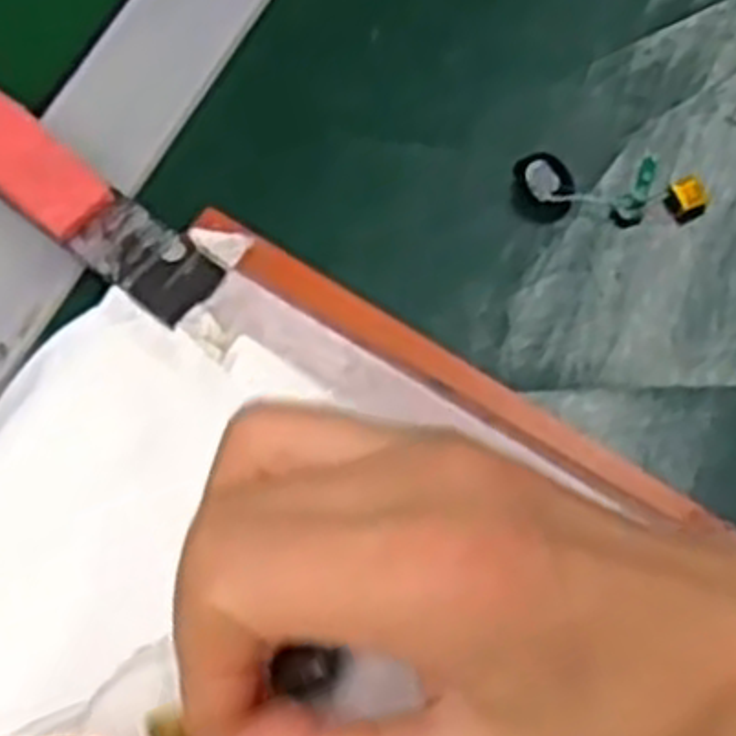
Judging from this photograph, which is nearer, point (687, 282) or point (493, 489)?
point (493, 489)

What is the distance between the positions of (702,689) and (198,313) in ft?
0.59

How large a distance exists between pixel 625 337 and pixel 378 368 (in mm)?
71

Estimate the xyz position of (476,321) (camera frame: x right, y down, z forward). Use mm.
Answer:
(32, -14, 379)

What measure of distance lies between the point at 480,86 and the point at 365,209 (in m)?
0.06

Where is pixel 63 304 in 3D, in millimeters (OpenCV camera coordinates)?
(-86, -19, 386)

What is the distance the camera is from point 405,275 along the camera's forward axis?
1.265 ft

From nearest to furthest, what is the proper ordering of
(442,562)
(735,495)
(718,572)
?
(442,562)
(718,572)
(735,495)

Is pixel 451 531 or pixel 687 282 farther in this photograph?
pixel 687 282

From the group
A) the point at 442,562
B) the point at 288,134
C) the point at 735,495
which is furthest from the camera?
the point at 288,134

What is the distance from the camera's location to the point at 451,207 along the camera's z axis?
0.39m

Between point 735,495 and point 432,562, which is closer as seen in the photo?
point 432,562

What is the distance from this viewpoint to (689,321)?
0.37 metres

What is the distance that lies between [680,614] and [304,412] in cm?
8.9

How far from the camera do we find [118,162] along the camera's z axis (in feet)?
1.32

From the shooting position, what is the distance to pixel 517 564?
24.8 cm

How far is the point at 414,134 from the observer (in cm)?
40.2

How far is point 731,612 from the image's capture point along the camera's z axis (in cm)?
26.9

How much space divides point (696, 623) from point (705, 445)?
0.10m

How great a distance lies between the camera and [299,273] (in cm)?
38.2

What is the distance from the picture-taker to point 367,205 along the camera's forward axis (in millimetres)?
395

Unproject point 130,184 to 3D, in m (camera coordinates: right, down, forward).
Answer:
(-0.070, -0.055, 0.400)

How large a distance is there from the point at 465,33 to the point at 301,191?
7.7 cm
